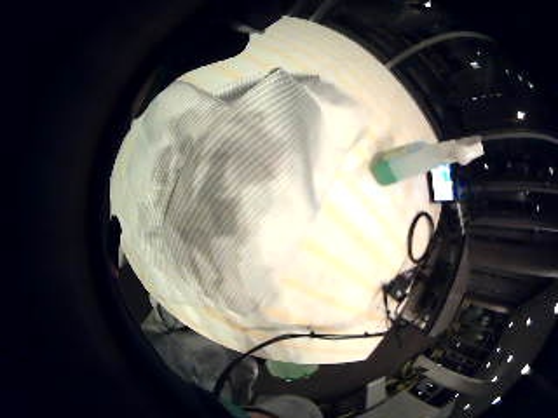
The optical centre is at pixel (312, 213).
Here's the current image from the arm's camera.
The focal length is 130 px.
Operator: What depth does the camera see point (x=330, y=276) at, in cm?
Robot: It's 22.5 cm away.
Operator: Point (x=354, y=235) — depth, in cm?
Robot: Close to 23.9 cm.
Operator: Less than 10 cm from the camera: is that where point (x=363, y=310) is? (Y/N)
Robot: N.
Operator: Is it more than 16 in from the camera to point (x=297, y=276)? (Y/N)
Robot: N.
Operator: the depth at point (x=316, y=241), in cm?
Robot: 21.4 cm from the camera.
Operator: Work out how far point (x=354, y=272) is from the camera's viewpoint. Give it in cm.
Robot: The camera is 24.2 cm from point (x=354, y=272).
